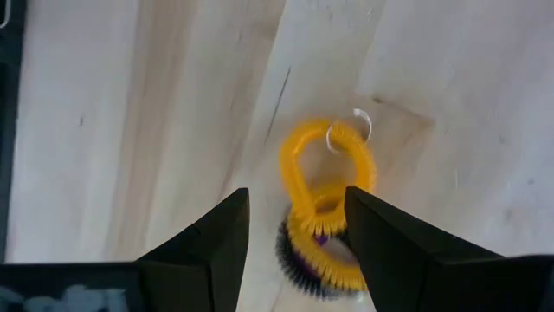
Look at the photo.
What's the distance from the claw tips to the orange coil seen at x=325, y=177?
4.5 cm
